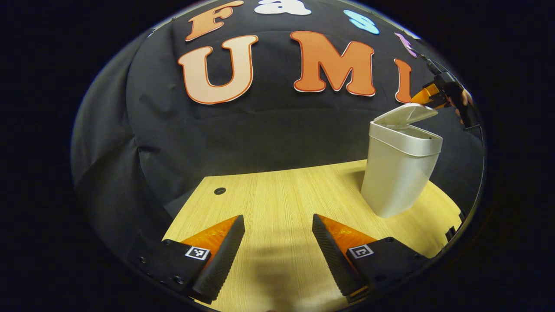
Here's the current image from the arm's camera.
Q: Is the distance from the camera to pixel 337,208 greater than the distance to pixel 208,199? Answer yes or no.
A: no
Q: Is pixel 158,166 more than 9 in from where the picture was taken? Answer yes or no.
A: yes
Q: Relative to the camera, is pixel 331,153 farther off than pixel 254,84? Answer yes or no.
A: yes
Q: Give the depth of pixel 260,102 relative to the camera.
A: about 17.6 in
